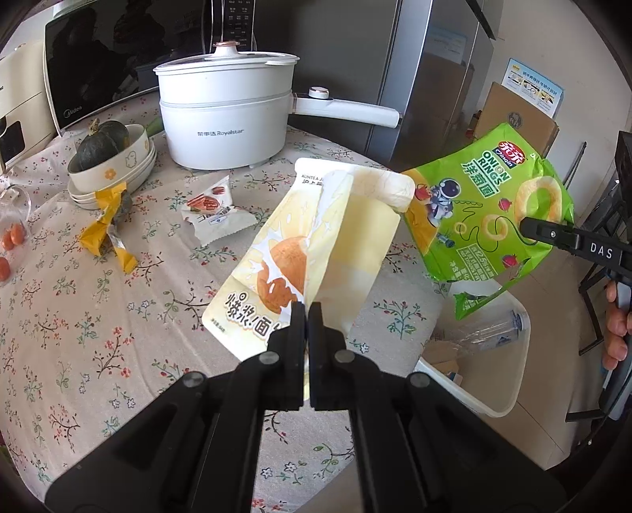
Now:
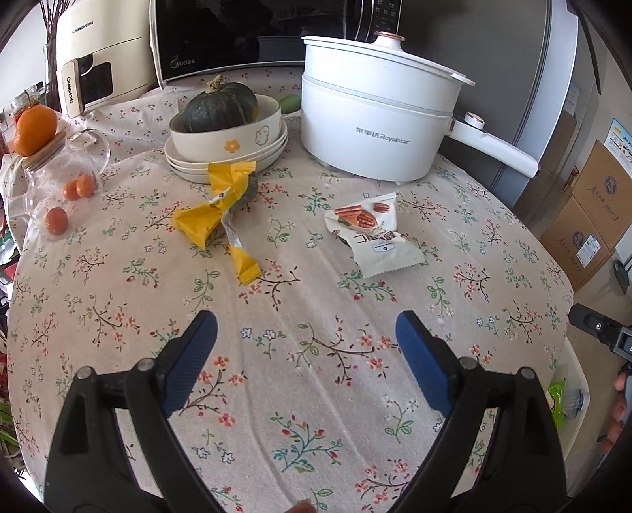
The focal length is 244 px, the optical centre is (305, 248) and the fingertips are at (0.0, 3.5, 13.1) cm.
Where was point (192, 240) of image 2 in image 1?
[93, 252]
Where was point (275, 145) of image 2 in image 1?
[143, 164]
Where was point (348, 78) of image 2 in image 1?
[185, 95]
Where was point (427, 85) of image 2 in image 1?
[250, 78]
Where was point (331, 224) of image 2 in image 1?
[185, 214]
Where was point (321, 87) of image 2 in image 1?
[170, 108]
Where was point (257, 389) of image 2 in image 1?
[141, 345]
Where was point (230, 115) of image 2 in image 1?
[106, 149]
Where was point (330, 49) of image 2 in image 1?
[170, 75]
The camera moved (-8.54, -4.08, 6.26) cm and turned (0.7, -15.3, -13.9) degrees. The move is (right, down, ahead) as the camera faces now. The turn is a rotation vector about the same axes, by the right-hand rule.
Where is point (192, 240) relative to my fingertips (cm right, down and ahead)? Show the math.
Match in image 1: (93, 252)
Lens distortion: too large to triangulate
Estimated depth ≈ 21.5 cm
Right of the camera ≈ -10.8 cm
Down from the camera ≈ -0.8 cm
From the fingertips = (right, down, depth) - fingertips = (-10.8, -0.8, 21.5) - (0.0, 3.5, 13.1) = (-10.8, -4.3, 8.4) cm
Between the fingers? no
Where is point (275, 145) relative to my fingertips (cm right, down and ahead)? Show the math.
Match in image 1: (143, 164)
Lens distortion: too large to triangulate
Estimated depth ≈ 27.7 cm
Right of the camera ≈ -3.7 cm
Down from the camera ≈ -12.6 cm
From the fingertips = (right, down, depth) - fingertips = (-3.7, -12.6, 27.7) - (0.0, 3.5, 13.1) = (-3.7, -16.1, 14.6) cm
Between the fingers? no
